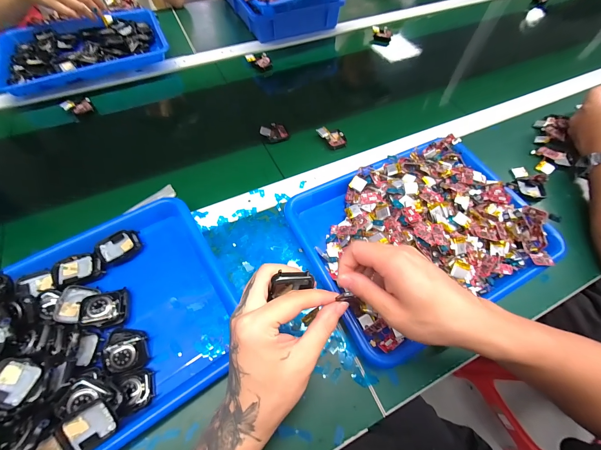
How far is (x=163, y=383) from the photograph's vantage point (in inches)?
11.21

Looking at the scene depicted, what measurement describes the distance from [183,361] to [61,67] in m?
0.62

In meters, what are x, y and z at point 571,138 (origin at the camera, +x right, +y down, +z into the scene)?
(0.482, -0.153, 0.459)

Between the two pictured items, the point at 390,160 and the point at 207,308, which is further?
the point at 390,160

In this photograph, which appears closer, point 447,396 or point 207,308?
point 207,308

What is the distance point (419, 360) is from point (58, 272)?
0.46 m

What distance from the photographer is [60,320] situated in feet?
0.97

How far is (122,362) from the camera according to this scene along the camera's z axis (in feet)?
0.92

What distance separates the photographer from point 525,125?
512mm

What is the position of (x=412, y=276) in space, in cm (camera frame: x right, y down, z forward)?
(9.0, 4.1, 20.7)

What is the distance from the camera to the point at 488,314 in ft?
0.70

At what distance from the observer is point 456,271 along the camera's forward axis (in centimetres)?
31.8

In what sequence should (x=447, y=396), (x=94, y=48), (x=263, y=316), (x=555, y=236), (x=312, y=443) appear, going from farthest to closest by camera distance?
(x=447, y=396) > (x=94, y=48) > (x=555, y=236) > (x=312, y=443) > (x=263, y=316)

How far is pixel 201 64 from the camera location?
59.3 centimetres

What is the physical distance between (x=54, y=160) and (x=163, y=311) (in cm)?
209.1

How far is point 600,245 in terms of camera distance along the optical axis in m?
0.36

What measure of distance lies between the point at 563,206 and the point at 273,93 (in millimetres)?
683

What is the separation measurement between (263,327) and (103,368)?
22.1cm

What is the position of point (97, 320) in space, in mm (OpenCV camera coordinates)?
(-236, 110, 300)

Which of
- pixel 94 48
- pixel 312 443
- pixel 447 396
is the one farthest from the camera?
pixel 447 396

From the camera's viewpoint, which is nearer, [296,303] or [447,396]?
[296,303]

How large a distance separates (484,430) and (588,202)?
2.716 feet

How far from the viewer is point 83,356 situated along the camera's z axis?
0.961ft
